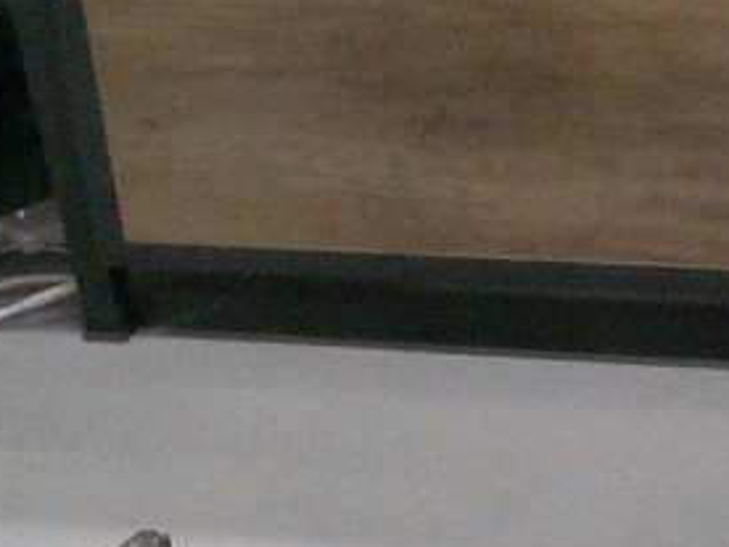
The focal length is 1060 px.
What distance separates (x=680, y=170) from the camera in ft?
3.05

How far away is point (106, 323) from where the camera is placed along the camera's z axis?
1.19m

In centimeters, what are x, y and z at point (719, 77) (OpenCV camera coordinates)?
(30.5, -16.9, 88.3)

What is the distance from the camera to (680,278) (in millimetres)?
996

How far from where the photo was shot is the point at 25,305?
1325mm

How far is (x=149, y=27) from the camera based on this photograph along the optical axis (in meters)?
0.98

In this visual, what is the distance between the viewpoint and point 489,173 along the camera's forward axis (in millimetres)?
976

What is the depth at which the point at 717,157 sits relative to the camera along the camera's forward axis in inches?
36.06

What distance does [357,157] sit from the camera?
100.0 cm

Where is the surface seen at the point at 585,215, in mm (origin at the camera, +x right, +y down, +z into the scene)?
(207, -54, 973)

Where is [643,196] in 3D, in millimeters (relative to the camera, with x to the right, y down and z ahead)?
(257, -71, 950)

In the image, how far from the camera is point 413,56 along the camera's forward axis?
93.9cm
